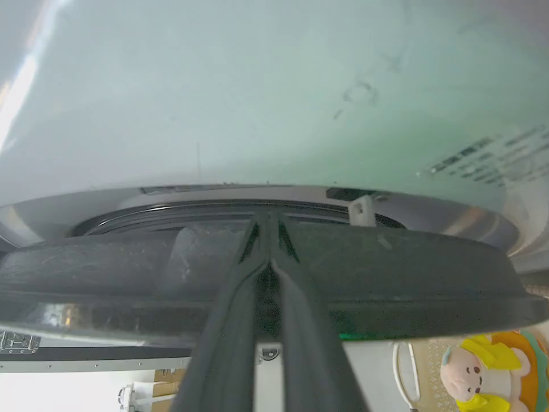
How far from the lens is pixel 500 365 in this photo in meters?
0.397

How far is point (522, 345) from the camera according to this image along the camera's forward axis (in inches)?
16.28

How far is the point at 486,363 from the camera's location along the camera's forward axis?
1.318ft

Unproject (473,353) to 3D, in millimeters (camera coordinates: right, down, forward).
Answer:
(291, 215, 413)

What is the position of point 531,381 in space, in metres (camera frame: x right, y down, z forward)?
(0.363, 0.248, 0.392)

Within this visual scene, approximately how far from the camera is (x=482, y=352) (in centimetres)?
41.1

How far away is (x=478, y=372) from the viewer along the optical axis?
1.308 feet

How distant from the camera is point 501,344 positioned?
0.416m

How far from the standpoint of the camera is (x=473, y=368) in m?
0.402

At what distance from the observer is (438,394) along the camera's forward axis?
472 mm

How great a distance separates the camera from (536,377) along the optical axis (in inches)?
15.55

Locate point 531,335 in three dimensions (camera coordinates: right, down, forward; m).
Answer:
(0.390, 0.197, 0.426)
